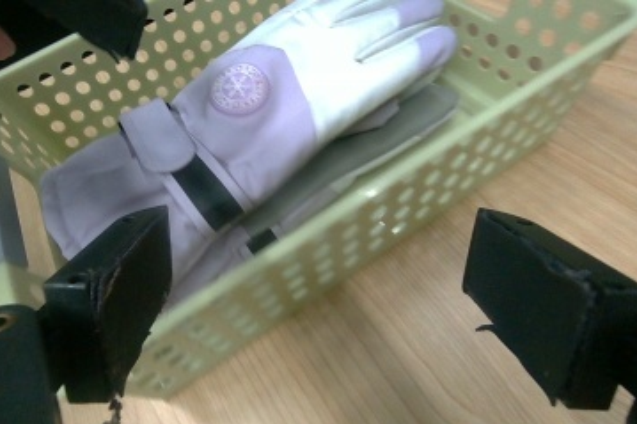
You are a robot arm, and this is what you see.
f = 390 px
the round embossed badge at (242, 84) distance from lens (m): 0.191
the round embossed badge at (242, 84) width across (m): 0.029
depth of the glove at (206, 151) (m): 0.181
